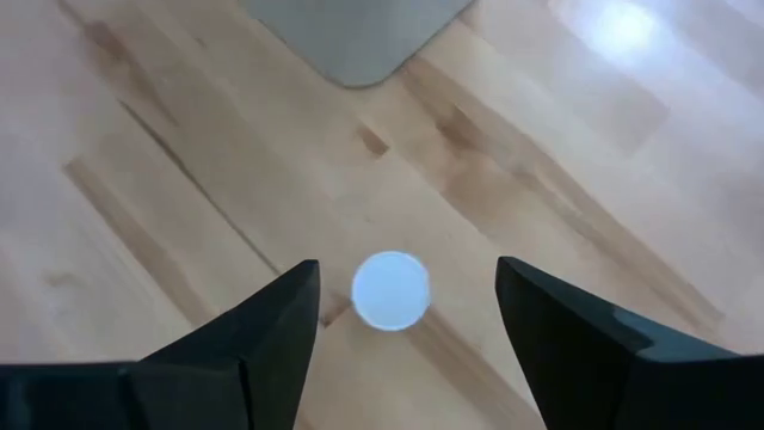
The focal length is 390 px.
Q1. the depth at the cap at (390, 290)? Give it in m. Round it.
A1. 0.13 m

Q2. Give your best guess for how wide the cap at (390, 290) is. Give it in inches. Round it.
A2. 1 in

